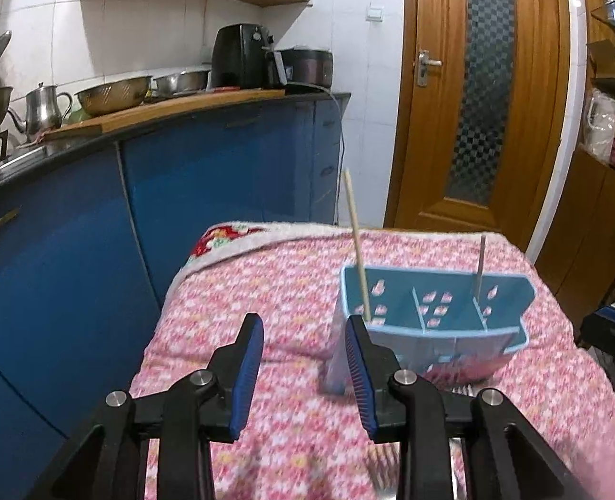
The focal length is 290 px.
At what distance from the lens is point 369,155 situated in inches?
58.59

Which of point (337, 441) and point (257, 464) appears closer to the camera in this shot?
point (257, 464)

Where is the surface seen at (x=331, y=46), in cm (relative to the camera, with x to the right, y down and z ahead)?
(12.3, -105.0, 125.3)

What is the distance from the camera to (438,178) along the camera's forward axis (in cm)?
135.2

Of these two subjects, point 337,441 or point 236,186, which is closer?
point 337,441

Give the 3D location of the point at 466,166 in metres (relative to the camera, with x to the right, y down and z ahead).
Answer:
(0.797, -0.417, 1.274)

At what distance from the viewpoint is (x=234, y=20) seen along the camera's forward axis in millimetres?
1101

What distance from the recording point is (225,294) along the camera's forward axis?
0.363 metres

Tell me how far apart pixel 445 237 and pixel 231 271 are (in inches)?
14.53

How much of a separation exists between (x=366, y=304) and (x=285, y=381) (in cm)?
12.7

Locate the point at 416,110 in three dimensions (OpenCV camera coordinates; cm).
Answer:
(51.9, -66.7, 122.1)

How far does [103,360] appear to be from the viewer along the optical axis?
0.458m

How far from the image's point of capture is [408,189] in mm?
1440

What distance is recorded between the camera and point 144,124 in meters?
0.418

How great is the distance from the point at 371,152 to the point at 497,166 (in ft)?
2.215

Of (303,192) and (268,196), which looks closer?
(268,196)

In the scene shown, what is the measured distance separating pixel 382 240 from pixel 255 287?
216mm

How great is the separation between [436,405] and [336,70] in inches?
62.47

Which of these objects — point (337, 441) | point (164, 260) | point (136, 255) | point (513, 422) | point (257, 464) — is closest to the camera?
point (513, 422)

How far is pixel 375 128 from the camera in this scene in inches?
55.22

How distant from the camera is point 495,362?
0.220m

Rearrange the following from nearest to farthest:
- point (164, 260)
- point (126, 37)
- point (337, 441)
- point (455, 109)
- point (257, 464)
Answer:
point (257, 464) < point (337, 441) < point (164, 260) < point (126, 37) < point (455, 109)

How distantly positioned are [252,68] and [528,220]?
151.1cm
